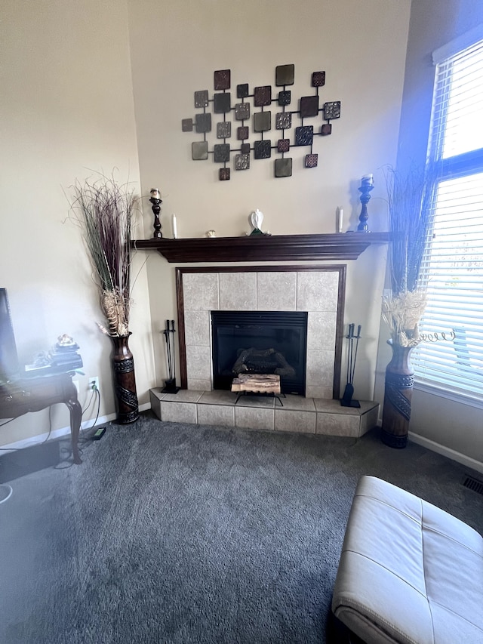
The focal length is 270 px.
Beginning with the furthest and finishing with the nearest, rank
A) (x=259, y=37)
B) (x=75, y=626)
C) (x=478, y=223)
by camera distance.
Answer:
(x=259, y=37) → (x=478, y=223) → (x=75, y=626)

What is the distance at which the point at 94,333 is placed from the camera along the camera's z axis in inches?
91.6

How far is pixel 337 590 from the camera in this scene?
789 mm

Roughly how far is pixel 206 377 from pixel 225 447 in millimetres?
707

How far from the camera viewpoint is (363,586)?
0.78 m

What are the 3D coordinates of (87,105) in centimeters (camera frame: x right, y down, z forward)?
(-118, -167, 210)

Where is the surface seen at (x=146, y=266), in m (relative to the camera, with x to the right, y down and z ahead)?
(-0.89, -0.51, 2.55)

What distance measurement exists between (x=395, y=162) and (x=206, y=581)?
281 cm

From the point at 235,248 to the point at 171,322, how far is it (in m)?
0.94

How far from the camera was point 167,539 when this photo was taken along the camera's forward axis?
1372 millimetres

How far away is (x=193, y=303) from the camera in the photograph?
253 centimetres

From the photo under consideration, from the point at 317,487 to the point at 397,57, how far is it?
2.99 meters

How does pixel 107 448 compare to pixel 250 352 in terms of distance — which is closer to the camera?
pixel 107 448

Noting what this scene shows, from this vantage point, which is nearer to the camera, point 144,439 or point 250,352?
point 144,439

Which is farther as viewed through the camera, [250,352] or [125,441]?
[250,352]

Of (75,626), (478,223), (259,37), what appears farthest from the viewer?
(259,37)

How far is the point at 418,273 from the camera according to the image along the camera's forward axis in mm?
1885

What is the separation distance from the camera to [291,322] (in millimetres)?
2408

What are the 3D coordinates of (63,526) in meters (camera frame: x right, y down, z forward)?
(-0.95, 1.09, 1.46)

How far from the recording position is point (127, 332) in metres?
2.35

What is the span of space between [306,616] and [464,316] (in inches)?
74.2

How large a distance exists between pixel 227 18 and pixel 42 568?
3651 mm

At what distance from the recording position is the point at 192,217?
7.89 feet
